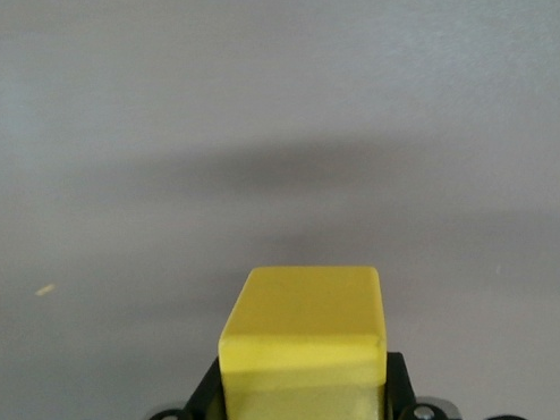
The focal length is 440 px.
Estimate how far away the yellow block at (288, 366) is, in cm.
13.6
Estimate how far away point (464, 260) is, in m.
0.284
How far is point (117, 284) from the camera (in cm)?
31.1
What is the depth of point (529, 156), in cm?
26.4
